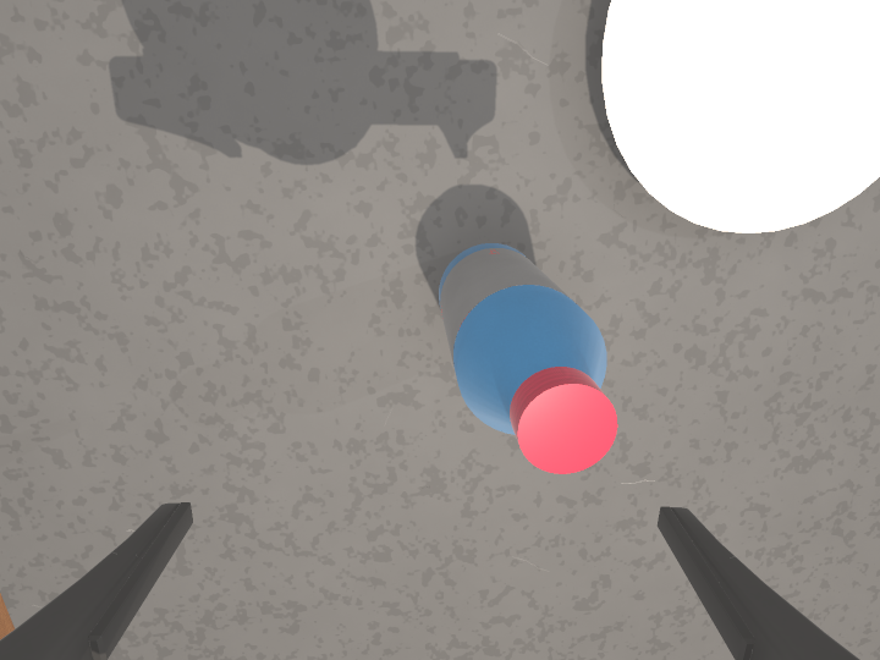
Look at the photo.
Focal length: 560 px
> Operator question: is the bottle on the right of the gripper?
Yep
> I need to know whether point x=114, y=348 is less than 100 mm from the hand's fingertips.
Nope
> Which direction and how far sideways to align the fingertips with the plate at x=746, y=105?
Maybe 161 mm to the right.
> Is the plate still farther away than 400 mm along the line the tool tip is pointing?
Nope
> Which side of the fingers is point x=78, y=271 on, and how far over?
For point x=78, y=271: 185 mm to the left.
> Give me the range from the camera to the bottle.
182 mm from the camera.
